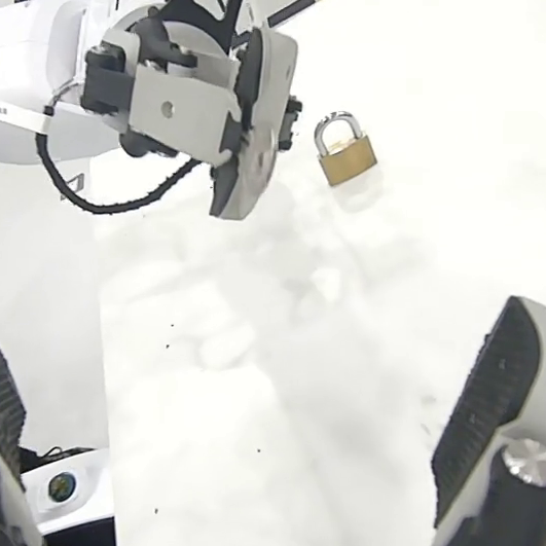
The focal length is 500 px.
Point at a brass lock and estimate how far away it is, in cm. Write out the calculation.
Pixel: (347, 148)
Endpoints: (328, 115), (356, 177)
Apparent span = √((356 - 328)² + (177 - 115)²) = 68 px
Actual span ≈ 5.6 cm
Depth = focal length × actual span / apparent span = 500 × 5.6 / 68 = 41.2 cm
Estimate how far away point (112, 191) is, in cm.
61.8
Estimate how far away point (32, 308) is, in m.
1.858
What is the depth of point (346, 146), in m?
0.403
